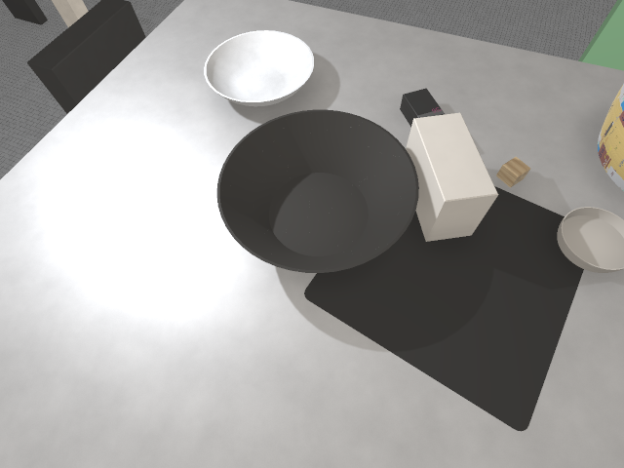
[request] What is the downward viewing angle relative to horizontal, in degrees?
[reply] approx. 60 deg
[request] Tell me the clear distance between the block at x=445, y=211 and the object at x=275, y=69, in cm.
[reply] approx. 19 centimeters
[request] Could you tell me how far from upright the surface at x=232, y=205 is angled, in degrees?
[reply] approx. 35 deg
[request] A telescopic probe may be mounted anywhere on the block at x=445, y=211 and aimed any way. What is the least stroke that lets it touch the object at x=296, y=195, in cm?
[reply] approx. 1 centimeter
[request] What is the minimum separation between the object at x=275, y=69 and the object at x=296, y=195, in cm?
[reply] approx. 7 centimeters
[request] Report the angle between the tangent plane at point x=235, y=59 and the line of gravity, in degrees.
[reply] approx. 48 deg
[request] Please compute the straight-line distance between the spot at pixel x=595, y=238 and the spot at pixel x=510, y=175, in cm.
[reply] approx. 12 centimeters
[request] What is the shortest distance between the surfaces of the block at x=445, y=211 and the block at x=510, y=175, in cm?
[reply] approx. 6 centimeters
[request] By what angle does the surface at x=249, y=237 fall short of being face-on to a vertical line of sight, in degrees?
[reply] approx. 55 deg
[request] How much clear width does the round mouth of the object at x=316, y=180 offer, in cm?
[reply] approx. 22 centimeters
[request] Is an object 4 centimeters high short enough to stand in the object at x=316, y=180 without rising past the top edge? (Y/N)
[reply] Y
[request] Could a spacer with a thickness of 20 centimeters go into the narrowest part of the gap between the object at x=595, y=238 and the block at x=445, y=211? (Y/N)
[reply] N
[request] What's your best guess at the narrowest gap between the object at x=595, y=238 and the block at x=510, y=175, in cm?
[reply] approx. 7 centimeters
